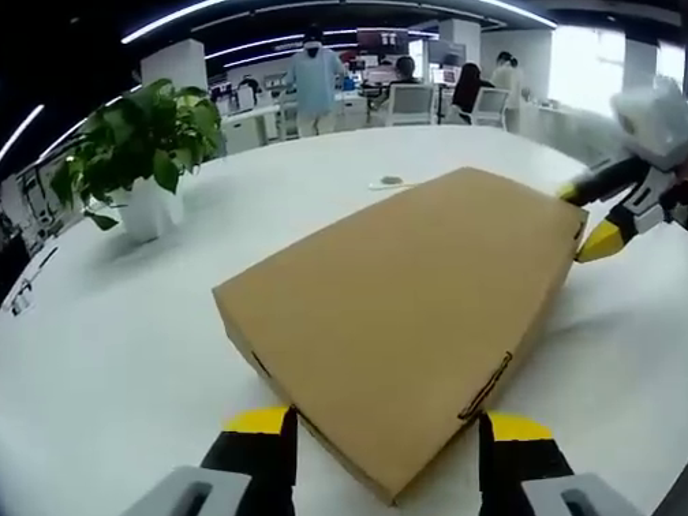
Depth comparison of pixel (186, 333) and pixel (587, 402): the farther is pixel (186, 333).
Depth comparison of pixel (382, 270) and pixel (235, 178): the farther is pixel (235, 178).
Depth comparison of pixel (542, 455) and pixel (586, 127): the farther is pixel (586, 127).
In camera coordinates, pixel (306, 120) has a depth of 255 centimetres.
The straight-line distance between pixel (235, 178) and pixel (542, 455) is 77 centimetres.
